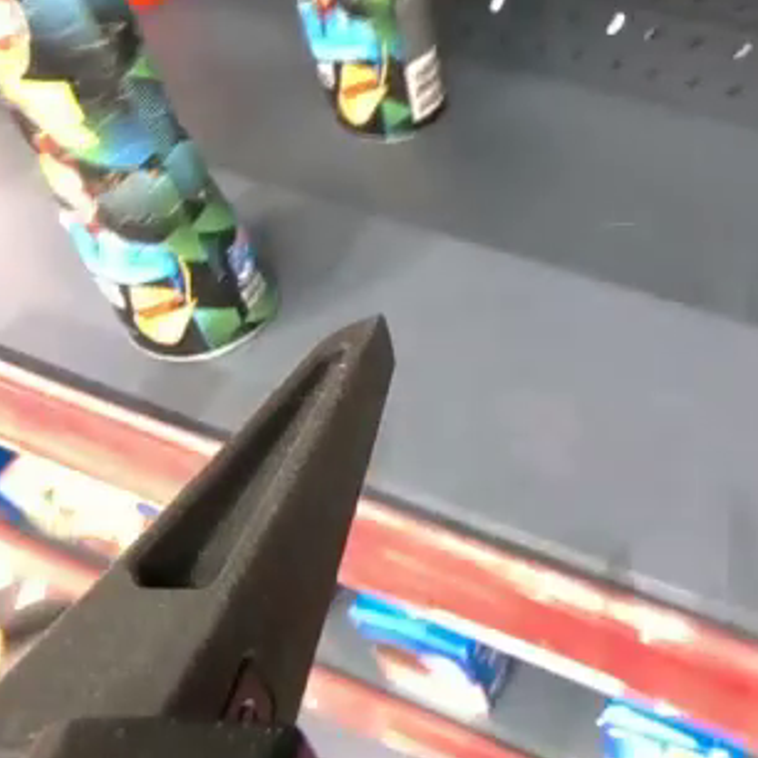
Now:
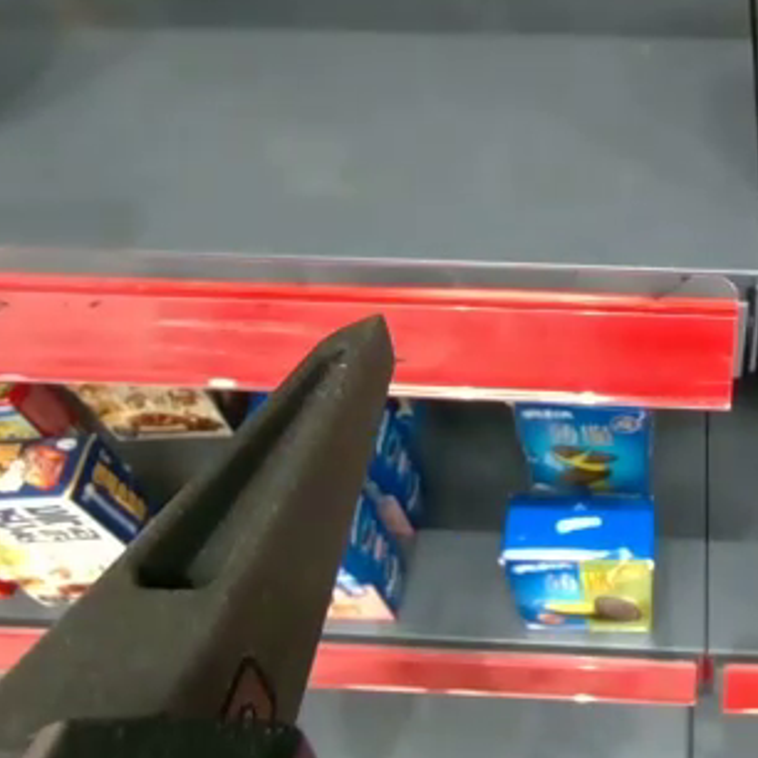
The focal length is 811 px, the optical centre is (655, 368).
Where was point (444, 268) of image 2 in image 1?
[624, 579]
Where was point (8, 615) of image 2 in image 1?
hidden
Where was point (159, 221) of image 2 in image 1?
[403, 456]
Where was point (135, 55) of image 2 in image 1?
[418, 261]
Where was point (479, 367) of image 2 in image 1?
[629, 665]
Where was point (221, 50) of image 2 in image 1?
[488, 275]
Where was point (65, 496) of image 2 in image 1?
hidden
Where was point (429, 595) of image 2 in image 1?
[521, 710]
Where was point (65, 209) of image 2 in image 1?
hidden
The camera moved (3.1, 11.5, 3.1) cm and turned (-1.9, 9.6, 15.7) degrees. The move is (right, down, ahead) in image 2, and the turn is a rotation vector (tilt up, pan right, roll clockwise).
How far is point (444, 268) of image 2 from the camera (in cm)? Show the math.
In image 1: (624, 579)
Lens distortion: small
Without the rotation = (624, 579) rotated by (1.9, -9.6, -15.7) degrees = (544, 573)
Parallax in y = 573 - 268 = 305 px
Pixels from centre = 573 - 368 = 205 px
Depth = (focal length · move down - pixels from centre · move ahead) / parallax = (811 · 11.5 - 205 · 3.1) / 305 = (9326.5 - 635.5) / 305 = 8691 / 305 = 28.5 cm
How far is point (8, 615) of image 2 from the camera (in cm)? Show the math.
In image 1: hidden, so can't triangulate
Depth ≈ 59.5 cm
